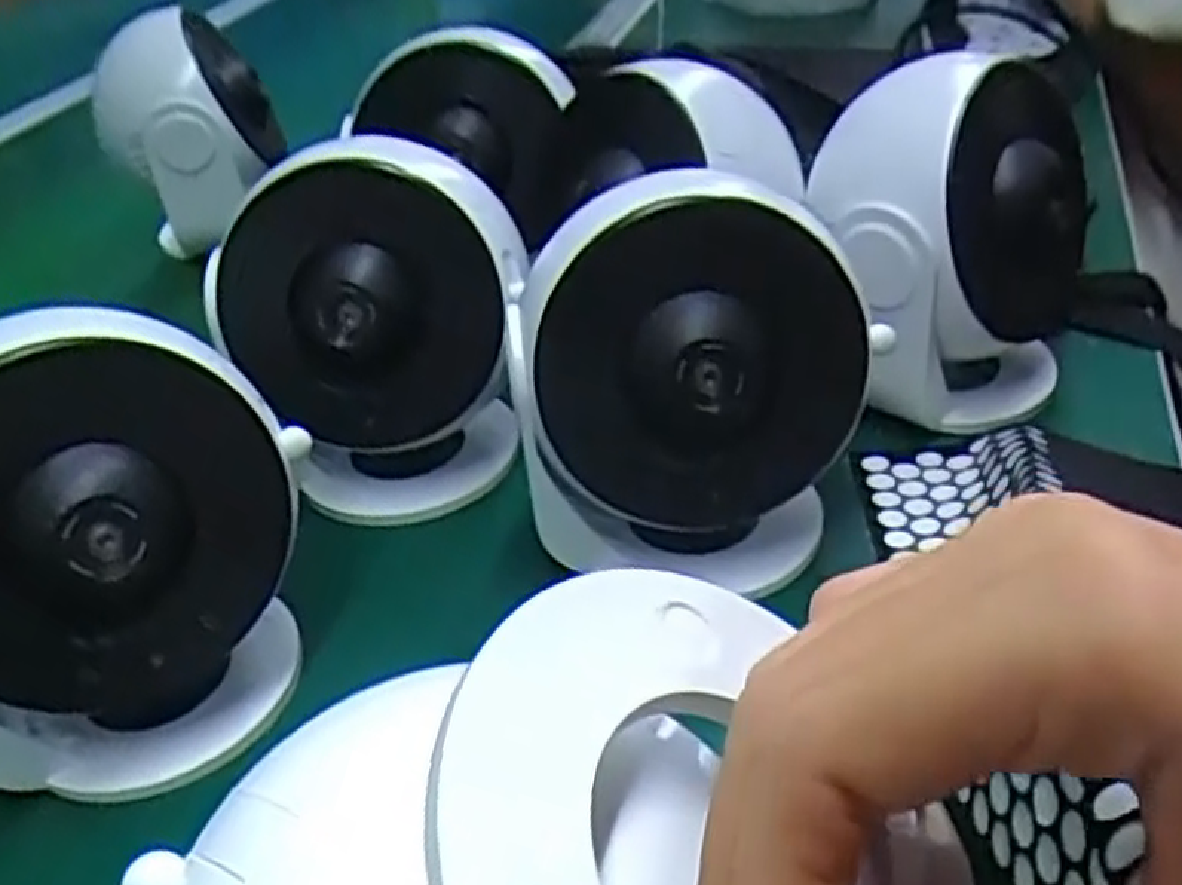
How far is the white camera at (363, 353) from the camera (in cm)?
38.9
